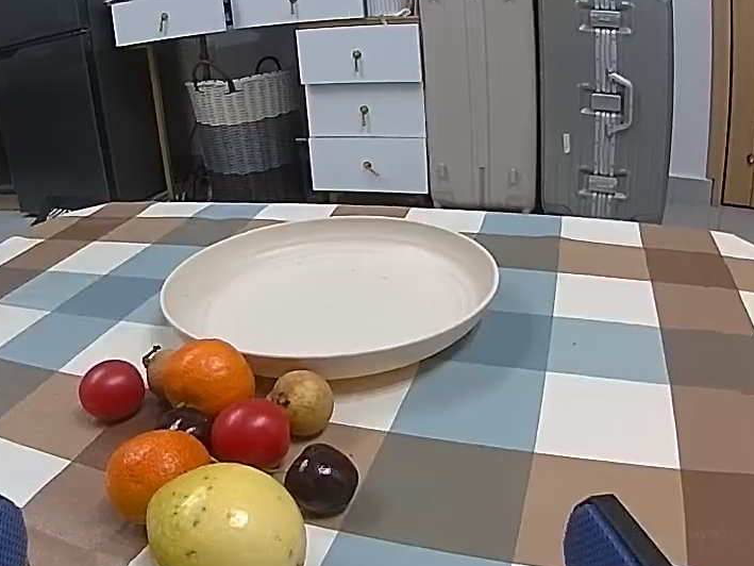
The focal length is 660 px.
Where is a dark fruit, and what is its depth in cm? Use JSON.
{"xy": [320, 480], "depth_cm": 23.5}
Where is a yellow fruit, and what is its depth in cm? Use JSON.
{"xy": [225, 533], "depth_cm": 18.2}
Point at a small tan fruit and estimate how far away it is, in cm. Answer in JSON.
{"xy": [303, 394], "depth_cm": 27.8}
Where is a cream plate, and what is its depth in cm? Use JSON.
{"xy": [338, 298], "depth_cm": 40.2}
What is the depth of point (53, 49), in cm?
198.1
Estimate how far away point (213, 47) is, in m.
2.250
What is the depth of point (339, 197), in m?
1.926
